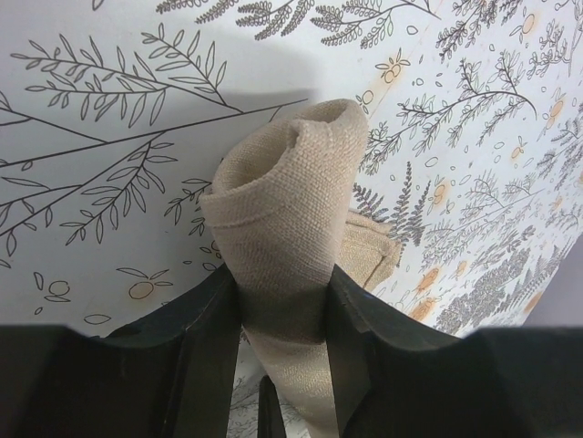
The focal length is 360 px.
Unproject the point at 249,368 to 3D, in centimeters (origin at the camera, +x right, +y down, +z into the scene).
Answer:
(-1.9, 8.0, 19.5)

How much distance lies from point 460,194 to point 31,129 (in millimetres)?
226

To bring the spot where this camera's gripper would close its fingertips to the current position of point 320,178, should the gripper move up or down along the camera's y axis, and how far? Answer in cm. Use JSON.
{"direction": "up", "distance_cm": 3.0}

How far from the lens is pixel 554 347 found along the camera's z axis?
0.106 ft

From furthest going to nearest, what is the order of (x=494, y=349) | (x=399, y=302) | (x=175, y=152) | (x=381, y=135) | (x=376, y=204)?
(x=399, y=302) > (x=376, y=204) > (x=381, y=135) > (x=175, y=152) > (x=494, y=349)

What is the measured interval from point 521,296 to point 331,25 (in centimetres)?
46.9

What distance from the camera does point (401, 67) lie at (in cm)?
14.7

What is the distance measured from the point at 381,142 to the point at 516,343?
0.461 ft

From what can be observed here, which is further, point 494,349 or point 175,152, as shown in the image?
point 175,152

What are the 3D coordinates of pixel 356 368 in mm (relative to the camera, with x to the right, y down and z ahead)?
(15, 30, 73)

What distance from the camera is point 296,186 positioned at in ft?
0.324

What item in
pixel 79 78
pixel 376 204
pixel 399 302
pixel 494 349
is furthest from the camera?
pixel 399 302

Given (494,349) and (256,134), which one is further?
(256,134)

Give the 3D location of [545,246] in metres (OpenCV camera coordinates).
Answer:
(0.294, 0.028, 0.397)

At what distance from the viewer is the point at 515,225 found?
313 mm

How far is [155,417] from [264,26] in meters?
0.106

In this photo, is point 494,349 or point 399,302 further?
point 399,302

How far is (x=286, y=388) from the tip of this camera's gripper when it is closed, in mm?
60

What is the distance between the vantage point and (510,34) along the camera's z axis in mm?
175

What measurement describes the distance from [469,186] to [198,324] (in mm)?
210

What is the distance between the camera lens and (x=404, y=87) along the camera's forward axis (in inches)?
6.05

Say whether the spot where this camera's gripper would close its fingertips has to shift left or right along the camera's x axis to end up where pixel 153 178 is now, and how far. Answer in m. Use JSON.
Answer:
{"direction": "left", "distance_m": 0.040}

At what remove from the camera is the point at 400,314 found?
0.087 m

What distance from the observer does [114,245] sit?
0.117 metres

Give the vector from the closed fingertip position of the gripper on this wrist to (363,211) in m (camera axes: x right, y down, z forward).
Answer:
(0.042, -0.024, 0.032)

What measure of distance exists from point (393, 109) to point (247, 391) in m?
0.170

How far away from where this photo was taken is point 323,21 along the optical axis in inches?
4.64
